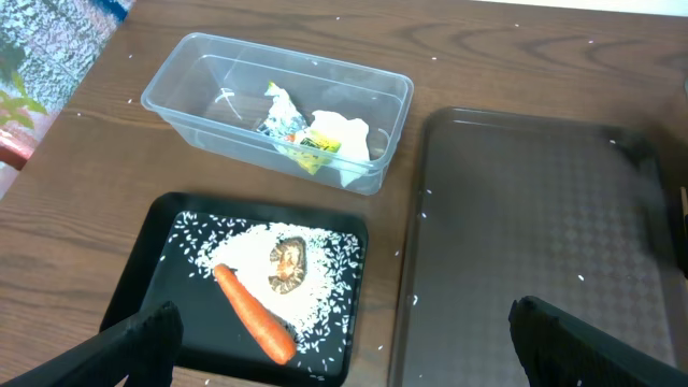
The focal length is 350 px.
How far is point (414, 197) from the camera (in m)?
0.447
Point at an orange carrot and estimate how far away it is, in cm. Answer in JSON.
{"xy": [269, 332], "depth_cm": 36.5}
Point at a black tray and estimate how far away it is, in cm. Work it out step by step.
Pixel: (220, 349)
Opposite edges: (123, 271), (357, 306)
Size in pixels = sqrt((357 - 123)^2 + (306 - 271)^2) = 237 px
Actual size ≈ 27.2 cm
Depth = focal length * actual size / size in pixels = 350 * 27.2 / 237 = 40.2 cm
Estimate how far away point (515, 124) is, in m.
0.484
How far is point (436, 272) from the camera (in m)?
0.406
